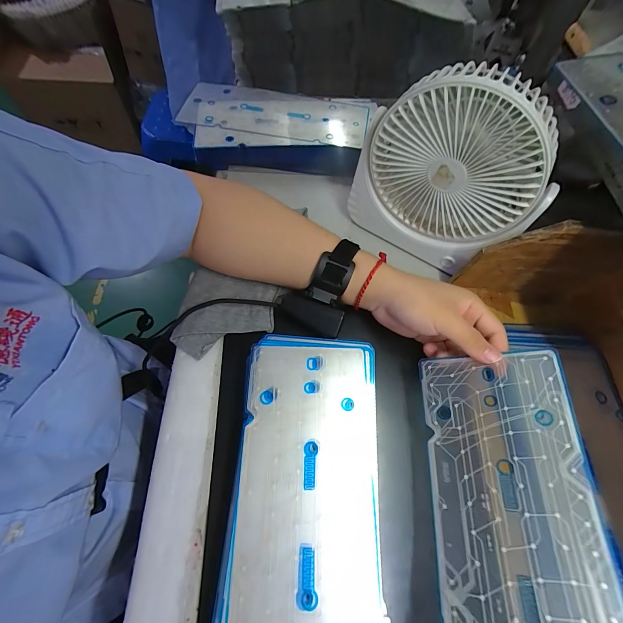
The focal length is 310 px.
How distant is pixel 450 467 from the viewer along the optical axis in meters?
0.26

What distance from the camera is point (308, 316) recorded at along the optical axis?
0.33m

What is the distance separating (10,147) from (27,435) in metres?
0.19

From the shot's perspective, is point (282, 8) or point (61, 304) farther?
point (282, 8)

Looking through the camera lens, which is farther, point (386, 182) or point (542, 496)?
point (386, 182)

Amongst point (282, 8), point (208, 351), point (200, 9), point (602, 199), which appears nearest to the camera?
point (208, 351)

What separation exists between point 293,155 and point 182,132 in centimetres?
74.5

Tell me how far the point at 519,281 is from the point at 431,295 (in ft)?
0.50

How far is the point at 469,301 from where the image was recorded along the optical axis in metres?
0.30

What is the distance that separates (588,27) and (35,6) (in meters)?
1.95

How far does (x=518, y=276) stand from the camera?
0.36 meters

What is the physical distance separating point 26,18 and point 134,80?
1.571 ft

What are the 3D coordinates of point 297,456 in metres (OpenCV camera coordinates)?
(-0.012, 0.122, 0.258)

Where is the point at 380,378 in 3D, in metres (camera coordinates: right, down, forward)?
(0.075, 0.073, 0.337)

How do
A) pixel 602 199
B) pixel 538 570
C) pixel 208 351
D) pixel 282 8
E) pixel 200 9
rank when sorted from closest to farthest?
1. pixel 538 570
2. pixel 208 351
3. pixel 282 8
4. pixel 602 199
5. pixel 200 9

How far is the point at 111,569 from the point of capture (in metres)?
0.37

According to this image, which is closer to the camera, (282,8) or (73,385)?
(73,385)

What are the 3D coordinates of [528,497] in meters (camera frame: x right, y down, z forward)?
(0.165, 0.141, 0.233)

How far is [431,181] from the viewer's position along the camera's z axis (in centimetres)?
32.0

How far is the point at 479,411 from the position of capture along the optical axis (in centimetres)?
26.7

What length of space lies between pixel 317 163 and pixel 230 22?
0.848 ft

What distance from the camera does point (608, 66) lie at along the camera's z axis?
248mm

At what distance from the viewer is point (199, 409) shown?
0.31 m
